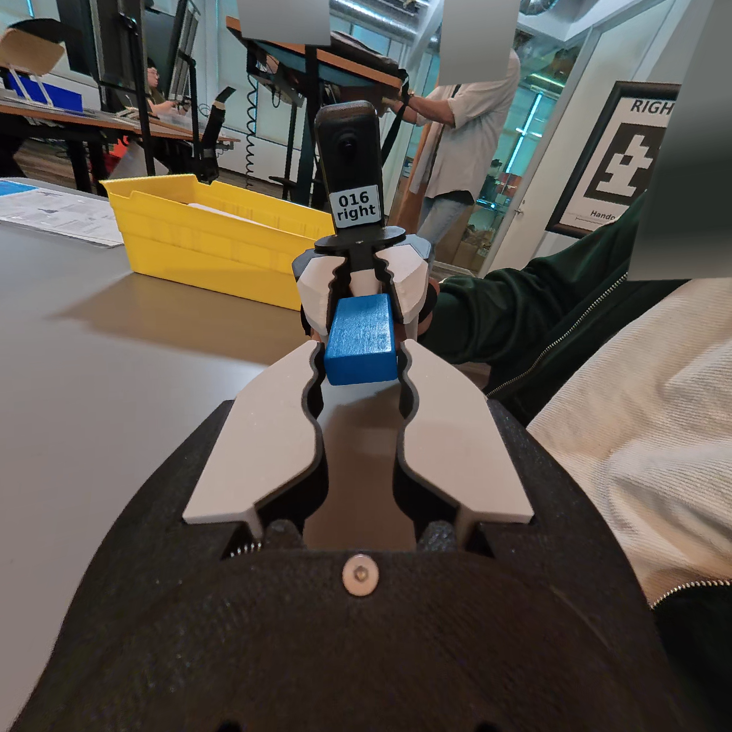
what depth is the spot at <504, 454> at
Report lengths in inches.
~3.0in
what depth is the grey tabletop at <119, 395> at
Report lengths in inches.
~9.2in
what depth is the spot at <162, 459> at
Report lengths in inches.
~7.9in
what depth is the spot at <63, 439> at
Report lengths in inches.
~7.7in
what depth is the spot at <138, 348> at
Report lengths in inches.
~11.1in
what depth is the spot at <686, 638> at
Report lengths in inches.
~6.7in
